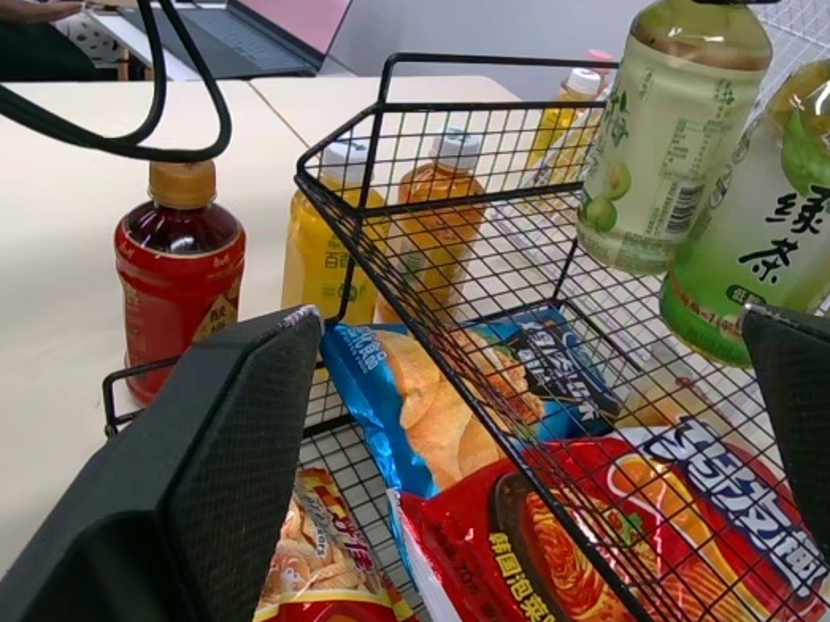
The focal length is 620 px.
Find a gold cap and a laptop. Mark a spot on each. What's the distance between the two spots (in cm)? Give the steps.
Gold cap: at (178, 186), depth: about 30.0 cm
Laptop: at (281, 19), depth: about 111.0 cm
Difference across the image: about 46.9 cm
Depth difference = 111.0 - 30.0 = 81.0 cm
Total distance = sqrt(difference across the image^2 + depth difference^2) = sqrt(46.9^2 + 81.0^2) = 93.6 cm
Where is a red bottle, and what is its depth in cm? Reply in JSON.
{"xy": [178, 245], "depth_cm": 30.7}
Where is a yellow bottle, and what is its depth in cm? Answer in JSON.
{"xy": [316, 256], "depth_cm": 36.6}
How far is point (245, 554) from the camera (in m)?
0.070
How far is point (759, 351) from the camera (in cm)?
10.0
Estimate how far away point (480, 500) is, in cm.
30.0
